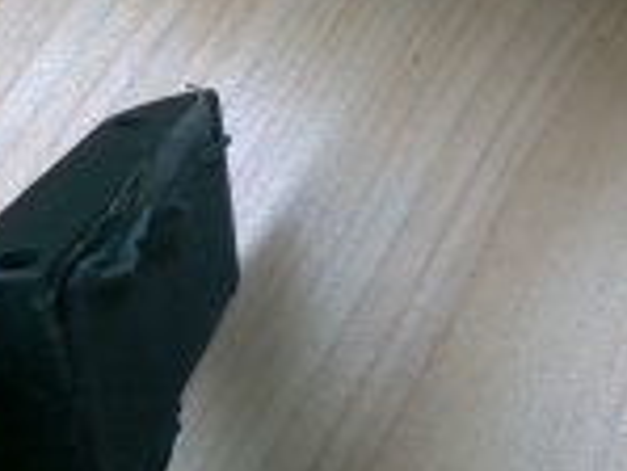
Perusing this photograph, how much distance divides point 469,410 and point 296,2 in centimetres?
5.7

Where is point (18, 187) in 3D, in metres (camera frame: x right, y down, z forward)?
(-0.034, -0.006, 0.116)

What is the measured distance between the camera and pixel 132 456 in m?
0.074

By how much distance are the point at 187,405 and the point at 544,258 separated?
0.042 meters

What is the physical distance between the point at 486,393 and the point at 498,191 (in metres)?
0.024

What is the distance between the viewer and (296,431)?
9.9 cm

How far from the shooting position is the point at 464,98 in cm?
11.0

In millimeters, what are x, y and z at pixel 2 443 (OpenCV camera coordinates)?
(-21, 14, 70)

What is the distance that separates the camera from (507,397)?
0.096m

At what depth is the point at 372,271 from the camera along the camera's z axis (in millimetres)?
104

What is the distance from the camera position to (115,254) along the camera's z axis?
0.071m

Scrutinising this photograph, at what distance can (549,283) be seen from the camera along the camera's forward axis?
3.92 inches

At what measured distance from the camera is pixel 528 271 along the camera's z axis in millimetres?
101

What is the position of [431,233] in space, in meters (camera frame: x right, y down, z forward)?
(0.014, 0.000, 0.104)

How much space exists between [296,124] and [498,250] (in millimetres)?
29

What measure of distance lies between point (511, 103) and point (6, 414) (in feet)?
0.217

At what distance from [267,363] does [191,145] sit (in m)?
0.028

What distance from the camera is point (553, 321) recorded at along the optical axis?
0.098 m
